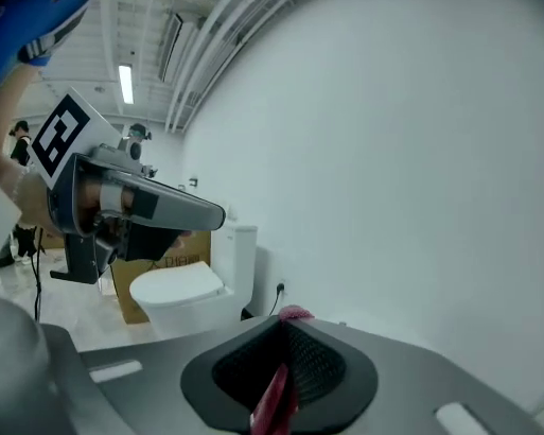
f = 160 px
The range from the camera to the point at (x=194, y=341) is 59 mm.
The depth of the point at (x=178, y=161) is 3640 mm.
The point at (x=223, y=335) is at a depth of 67 mm.
